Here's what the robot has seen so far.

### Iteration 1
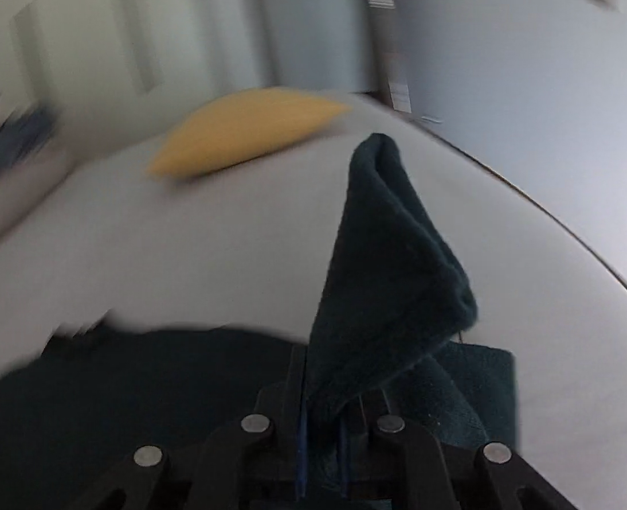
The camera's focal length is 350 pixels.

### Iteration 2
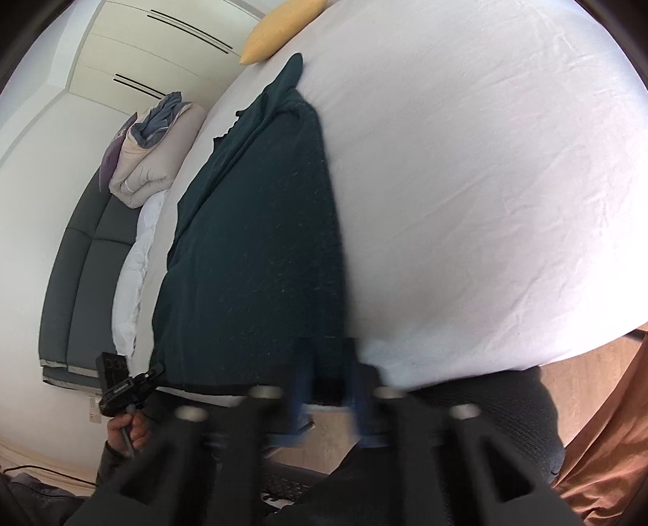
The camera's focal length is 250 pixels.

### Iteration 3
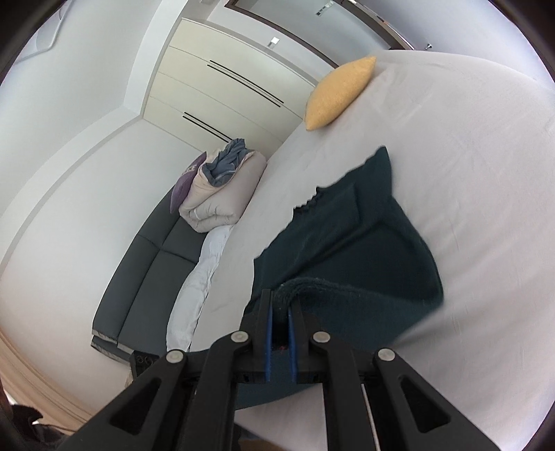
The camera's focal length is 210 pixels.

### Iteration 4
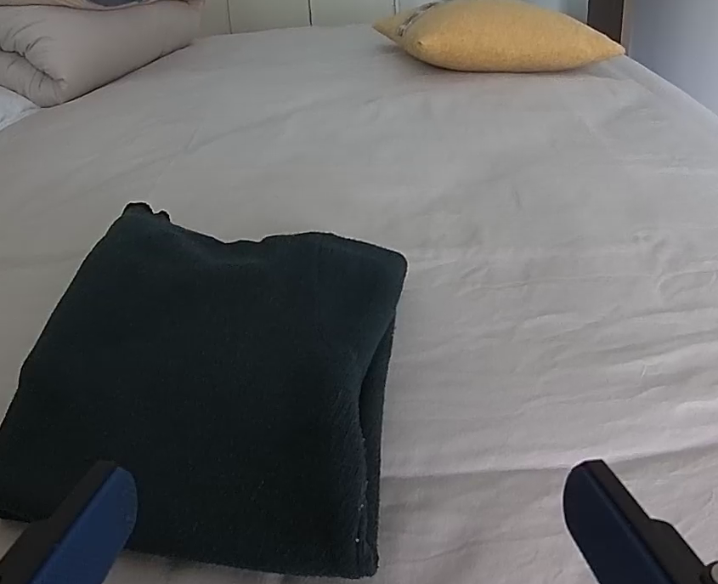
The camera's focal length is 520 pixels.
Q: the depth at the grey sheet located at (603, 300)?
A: roughly 37.8 centimetres
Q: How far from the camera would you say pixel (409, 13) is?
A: roughly 101.1 centimetres
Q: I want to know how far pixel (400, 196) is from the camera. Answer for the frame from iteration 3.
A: roughly 26.3 centimetres
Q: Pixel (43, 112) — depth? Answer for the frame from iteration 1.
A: roughly 104.7 centimetres
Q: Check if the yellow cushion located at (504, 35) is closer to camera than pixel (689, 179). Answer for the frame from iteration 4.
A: no
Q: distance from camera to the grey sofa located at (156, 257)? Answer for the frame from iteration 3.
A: roughly 146.7 centimetres
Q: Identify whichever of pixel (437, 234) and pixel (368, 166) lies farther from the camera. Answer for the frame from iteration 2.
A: pixel (368, 166)
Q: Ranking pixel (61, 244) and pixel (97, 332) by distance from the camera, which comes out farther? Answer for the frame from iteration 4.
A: pixel (61, 244)
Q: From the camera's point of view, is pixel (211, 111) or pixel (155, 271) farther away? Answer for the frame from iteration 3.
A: pixel (211, 111)
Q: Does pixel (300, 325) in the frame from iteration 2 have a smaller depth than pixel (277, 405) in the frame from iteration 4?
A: yes
